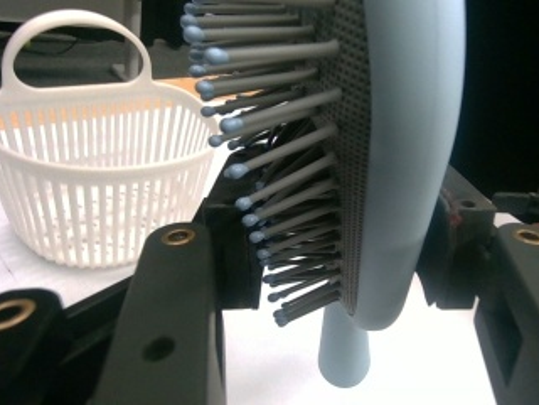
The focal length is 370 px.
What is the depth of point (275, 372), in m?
0.246
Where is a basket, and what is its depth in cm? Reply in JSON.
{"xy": [85, 169], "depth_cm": 19.2}
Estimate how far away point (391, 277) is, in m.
0.088
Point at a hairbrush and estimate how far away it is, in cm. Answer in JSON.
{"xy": [396, 169], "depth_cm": 7.0}
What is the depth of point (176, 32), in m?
2.146
